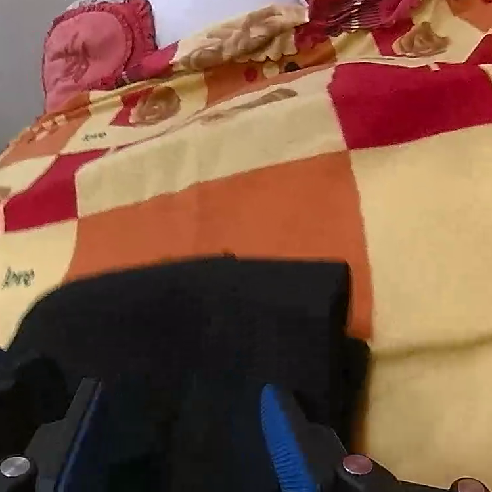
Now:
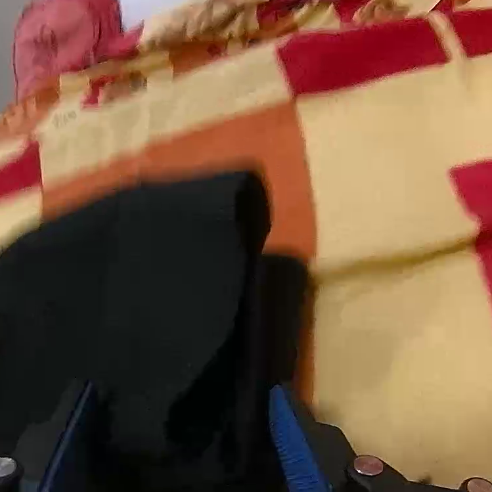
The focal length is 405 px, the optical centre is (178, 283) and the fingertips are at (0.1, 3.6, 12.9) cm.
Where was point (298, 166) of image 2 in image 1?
[353, 228]
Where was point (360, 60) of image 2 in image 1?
[415, 114]
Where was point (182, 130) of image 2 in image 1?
[233, 177]
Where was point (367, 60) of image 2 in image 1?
[423, 114]
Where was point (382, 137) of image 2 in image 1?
[437, 202]
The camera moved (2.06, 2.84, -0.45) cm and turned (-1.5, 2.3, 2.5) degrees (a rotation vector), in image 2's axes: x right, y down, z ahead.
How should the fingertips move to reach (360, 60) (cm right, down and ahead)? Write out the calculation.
Same point in image 1: (415, 114)
Lens distortion: too large to triangulate
Depth ≈ 23.5 cm
Right of the camera ≈ 12.9 cm
Down from the camera ≈ -15.9 cm
Offset = (right, down, depth) - fingertips = (12.9, -15.9, 23.5) - (0.1, 3.6, 12.9) = (12.8, -19.5, 10.6) cm
Between the fingers? no
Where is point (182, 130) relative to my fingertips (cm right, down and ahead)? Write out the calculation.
Same point in image 1: (233, 177)
Lens distortion: too large to triangulate
Depth ≈ 29.5 cm
Right of the camera ≈ 0.3 cm
Down from the camera ≈ -11.8 cm
Offset = (right, down, depth) - fingertips = (0.3, -11.8, 29.5) - (0.1, 3.6, 12.9) = (0.2, -15.4, 16.6) cm
Between the fingers? no
